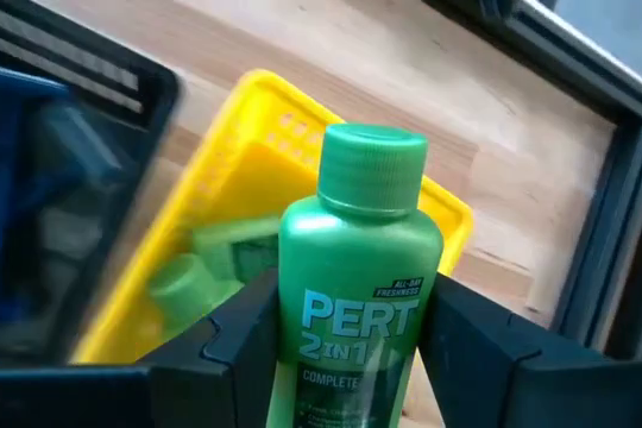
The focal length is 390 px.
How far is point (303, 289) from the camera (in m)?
0.08
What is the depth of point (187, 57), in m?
0.18
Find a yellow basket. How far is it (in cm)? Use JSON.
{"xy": [257, 153], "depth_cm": 14.2}
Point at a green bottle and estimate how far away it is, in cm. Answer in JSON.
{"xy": [360, 244], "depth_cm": 7.5}
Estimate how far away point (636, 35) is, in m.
0.27
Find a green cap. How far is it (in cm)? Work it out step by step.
Location: (373, 155)
Edge pixels: (321, 162), (421, 176)
Size in the image = sqrt((421 - 321)^2 + (176 - 162)^2) = 101 px
Actual size ≈ 2.0 cm
Distance = focal length * actual size / size in the image = 390 * 2.0 / 101 = 7.7 cm
